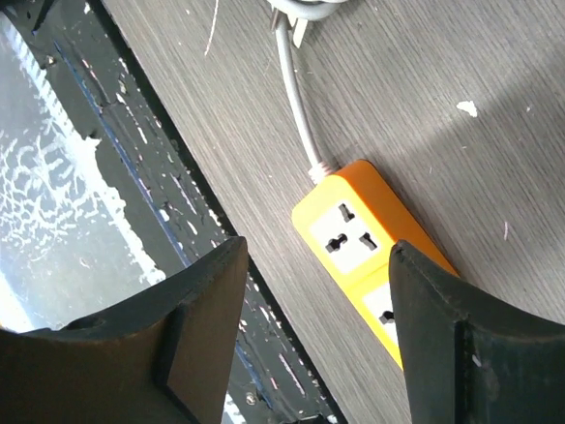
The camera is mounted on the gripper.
**Question:** Relative to the gripper, is the yellow plug at (353, 220) on the left?
Options: Yes | No
**Answer:** No

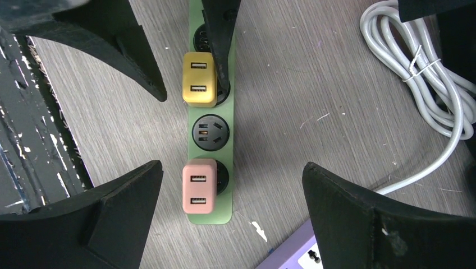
**Question:** Relative to the gripper, is the green power strip at (219, 217) on the left?
Options: No | Yes
**Answer:** Yes

